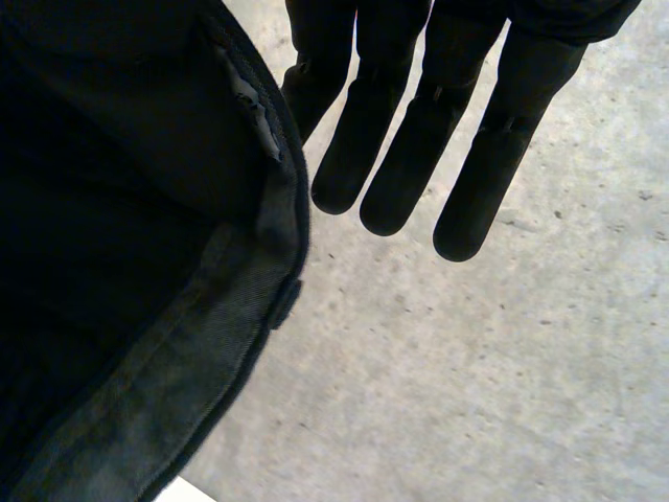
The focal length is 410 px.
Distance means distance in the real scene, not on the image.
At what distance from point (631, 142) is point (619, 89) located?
83mm

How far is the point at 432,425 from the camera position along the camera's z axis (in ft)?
1.884

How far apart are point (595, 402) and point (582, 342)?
7.5 centimetres

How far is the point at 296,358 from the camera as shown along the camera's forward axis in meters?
0.649

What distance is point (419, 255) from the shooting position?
0.622 metres

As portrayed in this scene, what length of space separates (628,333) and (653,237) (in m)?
0.131

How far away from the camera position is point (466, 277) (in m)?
0.597

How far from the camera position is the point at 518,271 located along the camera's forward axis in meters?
0.579

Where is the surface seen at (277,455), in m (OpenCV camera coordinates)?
(-0.082, 0.319, 0.629)

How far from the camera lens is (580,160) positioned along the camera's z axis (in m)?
0.583

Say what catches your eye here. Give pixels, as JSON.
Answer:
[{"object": "garment", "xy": [125, 263]}]

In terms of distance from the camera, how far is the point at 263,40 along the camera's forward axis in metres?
0.793

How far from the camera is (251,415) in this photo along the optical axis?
653 millimetres

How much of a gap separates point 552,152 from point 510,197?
0.289ft

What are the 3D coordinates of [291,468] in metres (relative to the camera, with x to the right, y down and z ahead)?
(-0.060, 0.334, 0.620)
